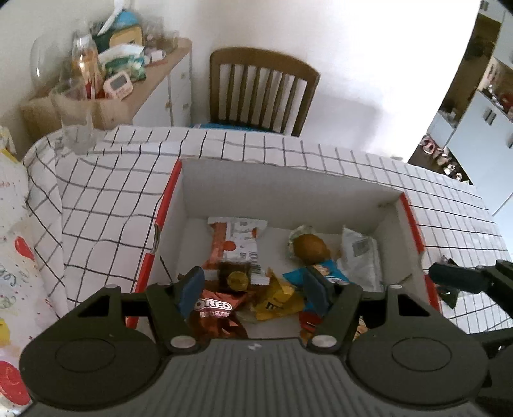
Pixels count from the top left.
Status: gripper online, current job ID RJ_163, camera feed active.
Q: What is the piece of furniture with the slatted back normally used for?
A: Sitting on
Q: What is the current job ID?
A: RJ_163
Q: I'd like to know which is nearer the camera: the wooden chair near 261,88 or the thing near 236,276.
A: thing near 236,276
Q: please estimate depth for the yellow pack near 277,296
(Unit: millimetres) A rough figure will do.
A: 234
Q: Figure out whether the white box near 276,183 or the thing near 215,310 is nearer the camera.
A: thing near 215,310
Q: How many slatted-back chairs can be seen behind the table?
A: There is one slatted-back chair.
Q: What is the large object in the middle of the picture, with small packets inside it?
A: It is a large open box with pale insides and red edging at its corners.
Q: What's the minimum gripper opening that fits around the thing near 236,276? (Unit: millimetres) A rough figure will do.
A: 21
